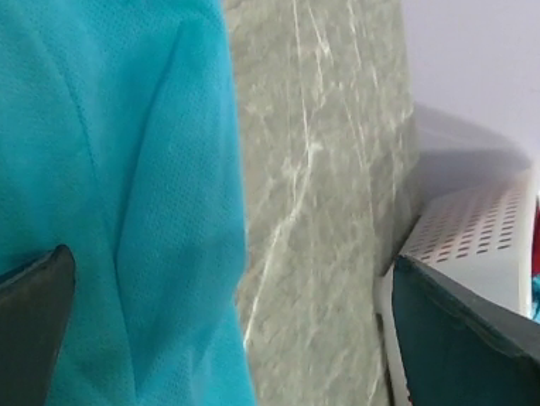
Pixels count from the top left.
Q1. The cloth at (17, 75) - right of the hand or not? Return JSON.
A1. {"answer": false}

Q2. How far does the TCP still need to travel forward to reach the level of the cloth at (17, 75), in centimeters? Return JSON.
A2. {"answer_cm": 3.0}

